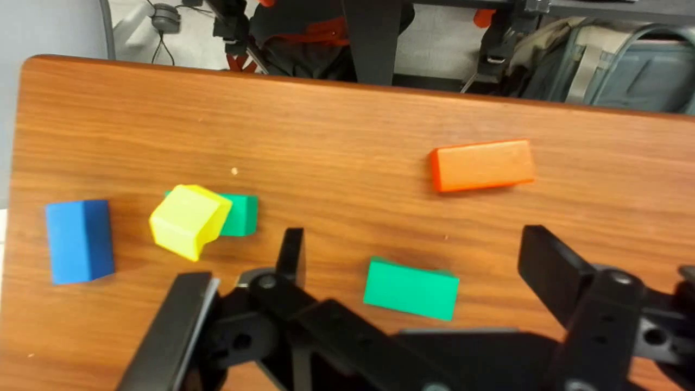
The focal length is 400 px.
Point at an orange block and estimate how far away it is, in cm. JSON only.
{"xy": [486, 164], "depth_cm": 28.4}
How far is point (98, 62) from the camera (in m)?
0.322
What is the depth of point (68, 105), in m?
0.324
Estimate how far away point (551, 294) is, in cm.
13.8
